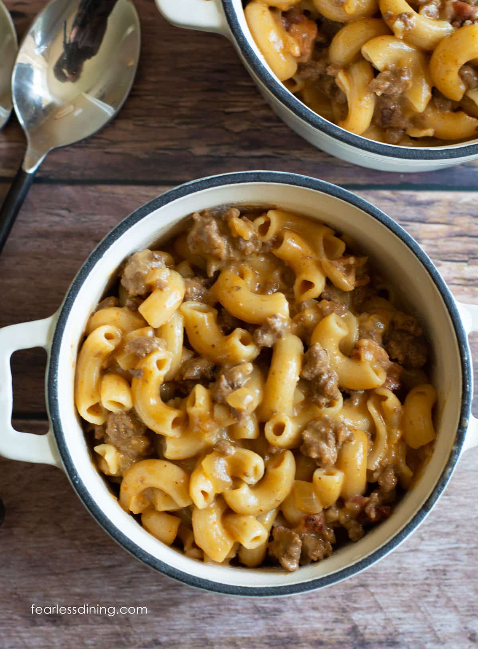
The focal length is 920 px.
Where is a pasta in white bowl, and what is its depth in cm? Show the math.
Location: (257, 389)
Endpoints: (148, 251), (366, 531)
Size in pixels = √((366 - 148)² + (531 - 251)²) = 355 px
True size ≈ 11.0 cm
Distance = focal length × true size / size in pixels = 920 × 11.0 / 355 = 28.5 cm
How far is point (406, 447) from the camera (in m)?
0.291
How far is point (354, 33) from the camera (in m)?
0.293
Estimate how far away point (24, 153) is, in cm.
32.8
